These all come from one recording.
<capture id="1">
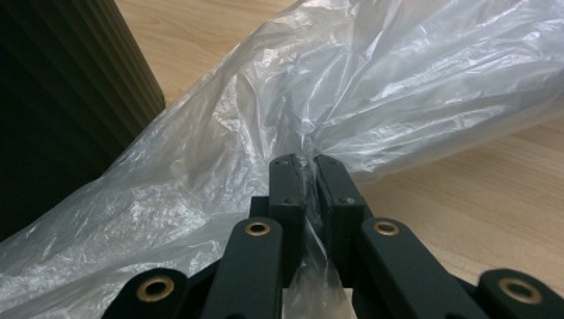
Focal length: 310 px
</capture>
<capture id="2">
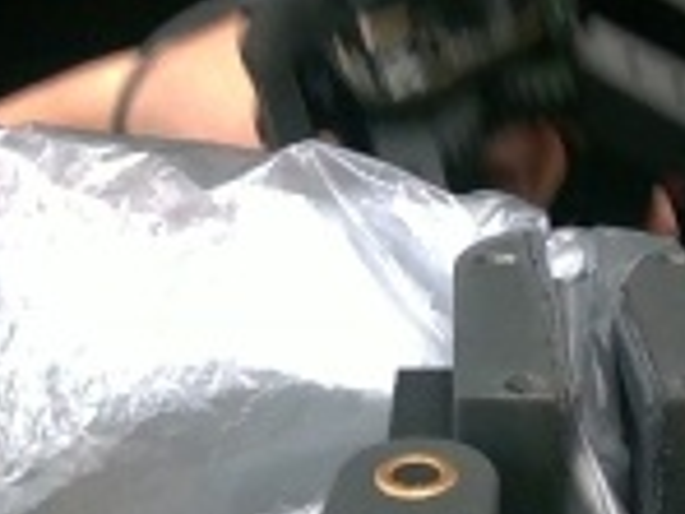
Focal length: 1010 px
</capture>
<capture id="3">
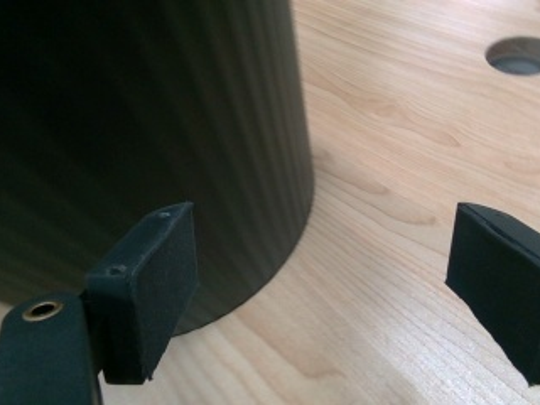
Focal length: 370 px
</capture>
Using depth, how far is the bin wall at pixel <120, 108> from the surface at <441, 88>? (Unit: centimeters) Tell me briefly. Around 23.8 cm, point to point.
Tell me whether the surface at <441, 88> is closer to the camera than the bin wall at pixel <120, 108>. No
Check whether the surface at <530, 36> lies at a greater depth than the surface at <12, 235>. Yes
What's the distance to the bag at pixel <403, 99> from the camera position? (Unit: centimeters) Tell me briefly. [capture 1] The depth is 13.0 cm.
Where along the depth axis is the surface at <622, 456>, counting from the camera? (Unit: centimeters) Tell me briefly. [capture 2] Approximately 8.8 cm.
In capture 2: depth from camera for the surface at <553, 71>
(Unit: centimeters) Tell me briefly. It's roughly 18.4 cm from the lens.
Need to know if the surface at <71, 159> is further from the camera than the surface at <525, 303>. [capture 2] Yes
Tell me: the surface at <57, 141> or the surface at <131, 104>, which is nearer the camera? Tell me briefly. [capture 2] That would be the surface at <57, 141>.
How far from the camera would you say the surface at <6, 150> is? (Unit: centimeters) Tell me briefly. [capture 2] About 15.6 cm.
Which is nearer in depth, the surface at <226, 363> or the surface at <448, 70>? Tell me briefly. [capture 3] It's the surface at <226, 363>.
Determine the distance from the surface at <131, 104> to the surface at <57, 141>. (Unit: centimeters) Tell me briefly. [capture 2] ~12.3 cm
